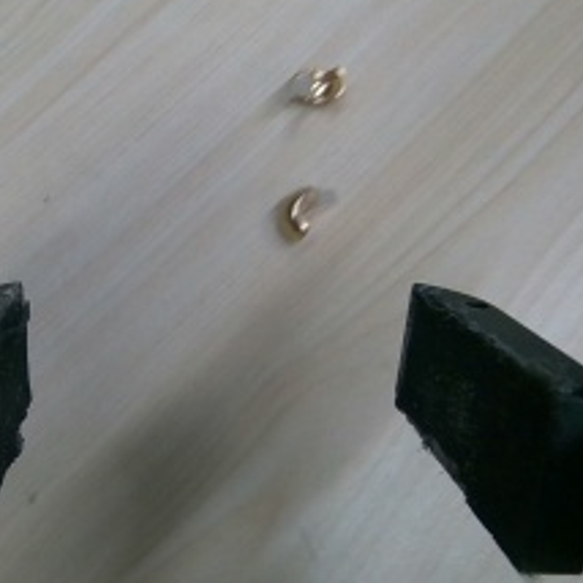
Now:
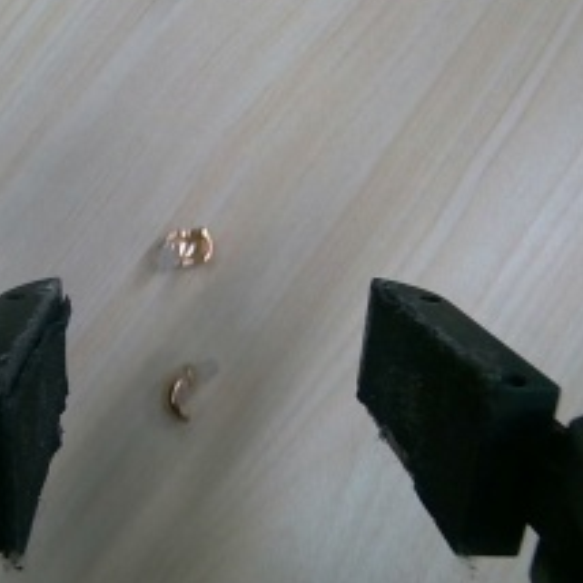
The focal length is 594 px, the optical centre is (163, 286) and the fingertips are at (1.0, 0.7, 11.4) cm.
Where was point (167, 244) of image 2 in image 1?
[300, 84]
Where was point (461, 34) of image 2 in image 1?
out of view
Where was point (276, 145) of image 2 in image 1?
[415, 11]
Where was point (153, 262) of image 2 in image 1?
[284, 99]
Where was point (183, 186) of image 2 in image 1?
[319, 38]
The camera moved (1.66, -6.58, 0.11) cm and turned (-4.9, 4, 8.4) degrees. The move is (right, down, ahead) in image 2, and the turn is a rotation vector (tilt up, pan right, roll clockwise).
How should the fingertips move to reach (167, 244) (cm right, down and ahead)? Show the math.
Match in image 1: (300, 84)
Lens distortion: small
With the camera's turn undone = (300, 84) rotated by (4.9, -4, -8.4) degrees = (226, 13)
Parallax in y = 13 - 244 = -231 px
Pixels from centre = 13 - 286 = -273 px
Depth = (focal length × move down - pixels from centre × move ahead) / parallax = (594 × (-6.58) - (-273) × 0.11) / (-231) = (-3908.52 - (-30.03)) / (-231) = -3878.49 / (-231) = 16.8 cm
Right of the camera = (x - centre x) × depth / focal length = (167 - 163) × 16.8 / 594 = 0.1 cm
Down from the camera = (y - centre y) × depth / focal length = (244 - 286) × 16.8 / 594 = -1.2 cm
From the fingertips = (right, down, depth) - fingertips = (0.1, -1.2, 16.8) - (1.0, 0.7, 11.4) = (-0.9, -1.9, 5.4) cm
Between the fingers? no
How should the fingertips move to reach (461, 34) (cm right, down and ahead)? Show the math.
Match in image 1: out of view, so can't triangulate
Estimated depth ≈ 17.7 cm
Right of the camera ≈ 9.0 cm
Down from the camera ≈ -7.6 cm
From the fingertips = (right, down, depth) - fingertips = (9.0, -7.6, 17.7) - (1.0, 0.7, 11.4) = (8.0, -8.3, 6.3) cm
Between the fingers? no
